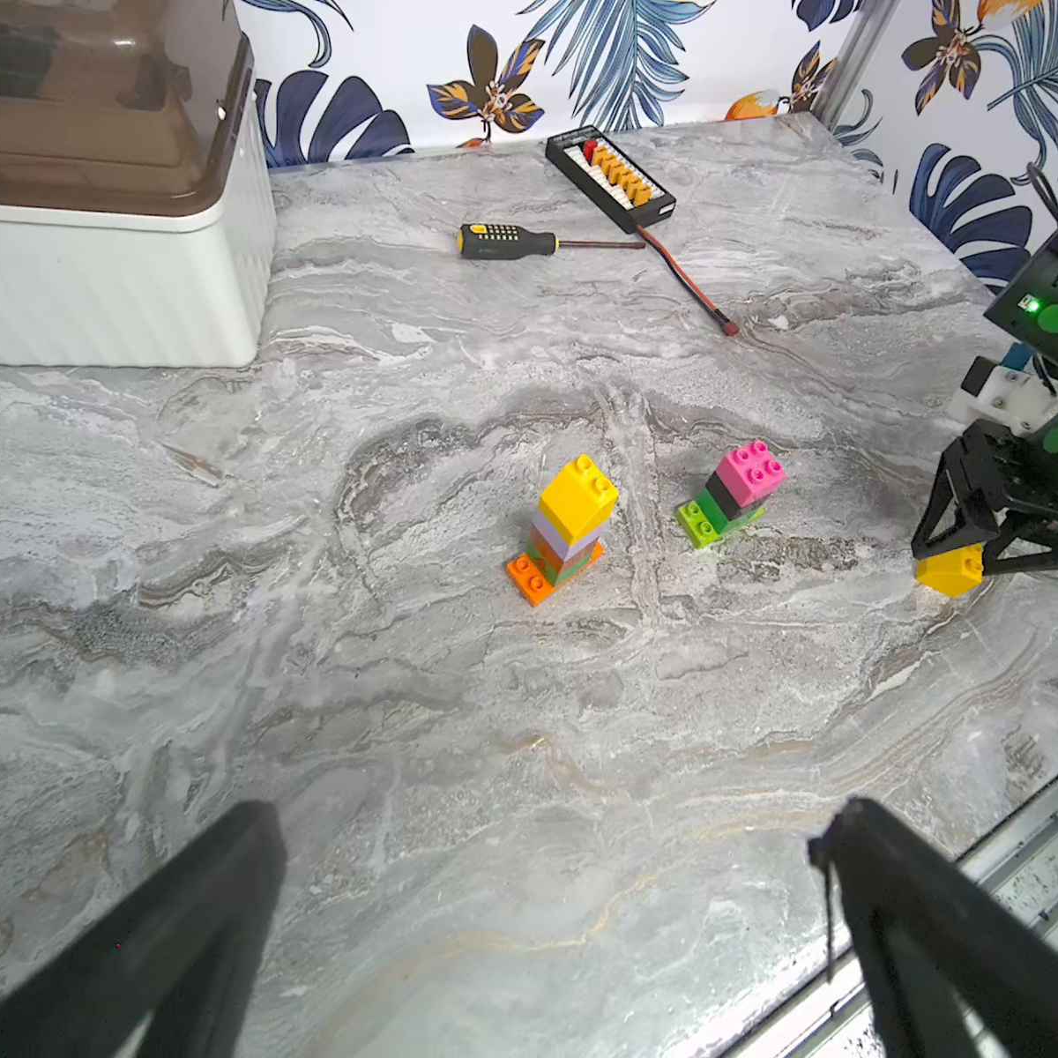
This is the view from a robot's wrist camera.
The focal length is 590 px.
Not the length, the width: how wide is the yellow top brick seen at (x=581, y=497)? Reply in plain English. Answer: To grasp the yellow top brick seen at (x=581, y=497), the gripper must open about 4.0 centimetres.
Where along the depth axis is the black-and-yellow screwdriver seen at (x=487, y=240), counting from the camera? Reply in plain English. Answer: Measured from the camera, the black-and-yellow screwdriver seen at (x=487, y=240) is 53.6 centimetres away.
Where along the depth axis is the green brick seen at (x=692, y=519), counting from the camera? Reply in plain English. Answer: Along the camera's viewing axis, the green brick seen at (x=692, y=519) is 43.6 centimetres out.
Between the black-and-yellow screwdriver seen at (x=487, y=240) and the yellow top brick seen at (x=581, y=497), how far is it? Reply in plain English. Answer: The distance from the yellow top brick seen at (x=581, y=497) to the black-and-yellow screwdriver seen at (x=487, y=240) is 30.8 centimetres.
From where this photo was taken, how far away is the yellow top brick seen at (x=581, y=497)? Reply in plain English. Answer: Along the camera's viewing axis, the yellow top brick seen at (x=581, y=497) is 33.4 centimetres out.
